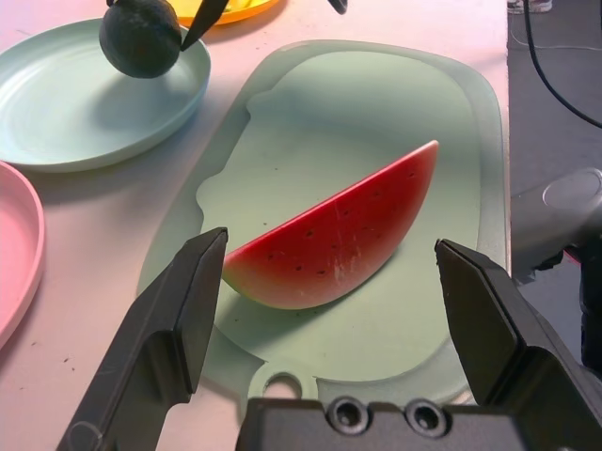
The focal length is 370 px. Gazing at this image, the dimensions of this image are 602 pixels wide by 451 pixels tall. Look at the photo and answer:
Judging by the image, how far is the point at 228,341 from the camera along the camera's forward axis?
0.647 ft

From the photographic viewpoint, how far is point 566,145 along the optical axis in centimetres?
124.6

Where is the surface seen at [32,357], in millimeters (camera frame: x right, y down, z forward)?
(-146, 71, 200)

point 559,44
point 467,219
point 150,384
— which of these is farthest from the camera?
point 559,44

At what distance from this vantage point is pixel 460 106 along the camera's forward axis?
0.997ft

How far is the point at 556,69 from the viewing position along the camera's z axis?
1.471 meters

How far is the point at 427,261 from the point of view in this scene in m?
0.221

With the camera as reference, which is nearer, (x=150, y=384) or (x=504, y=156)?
(x=150, y=384)

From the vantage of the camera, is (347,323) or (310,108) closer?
(347,323)

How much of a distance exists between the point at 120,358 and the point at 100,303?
16.8cm

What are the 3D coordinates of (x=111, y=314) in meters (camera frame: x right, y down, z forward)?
(-0.109, 0.050, 0.212)

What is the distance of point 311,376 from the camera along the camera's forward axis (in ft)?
0.588

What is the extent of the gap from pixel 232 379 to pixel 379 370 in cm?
7.4

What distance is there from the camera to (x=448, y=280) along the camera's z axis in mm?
117

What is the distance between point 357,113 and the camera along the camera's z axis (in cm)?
30.3

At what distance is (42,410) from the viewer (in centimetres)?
18.5

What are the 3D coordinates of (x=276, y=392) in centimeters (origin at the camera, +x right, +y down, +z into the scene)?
(-1.2, 8.0, 18.0)

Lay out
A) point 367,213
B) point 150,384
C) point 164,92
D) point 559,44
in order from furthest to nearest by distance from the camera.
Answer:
1. point 559,44
2. point 164,92
3. point 367,213
4. point 150,384

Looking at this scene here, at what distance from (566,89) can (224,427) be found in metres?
1.721

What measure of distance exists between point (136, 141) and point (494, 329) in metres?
0.250

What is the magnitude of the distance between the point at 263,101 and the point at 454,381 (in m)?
0.250

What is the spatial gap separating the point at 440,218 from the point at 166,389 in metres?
0.201

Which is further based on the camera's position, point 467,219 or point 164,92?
point 164,92
